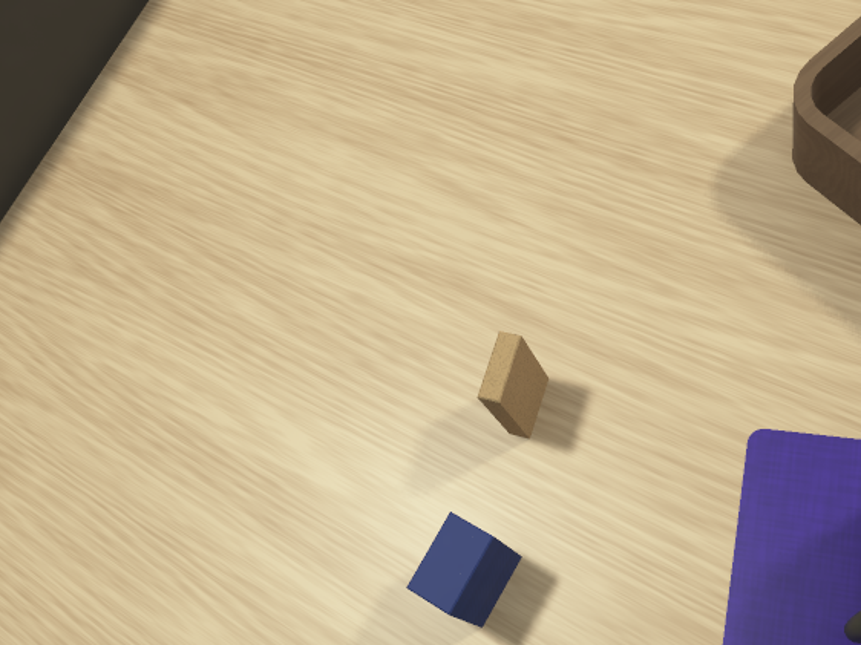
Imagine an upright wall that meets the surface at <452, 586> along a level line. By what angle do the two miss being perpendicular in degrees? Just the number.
1
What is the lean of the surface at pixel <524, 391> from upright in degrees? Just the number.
0
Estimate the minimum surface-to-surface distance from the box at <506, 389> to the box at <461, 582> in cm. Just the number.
6
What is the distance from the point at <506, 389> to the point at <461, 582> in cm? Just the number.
10
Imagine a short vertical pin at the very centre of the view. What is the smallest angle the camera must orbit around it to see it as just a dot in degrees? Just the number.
30
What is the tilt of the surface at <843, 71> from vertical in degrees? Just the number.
0
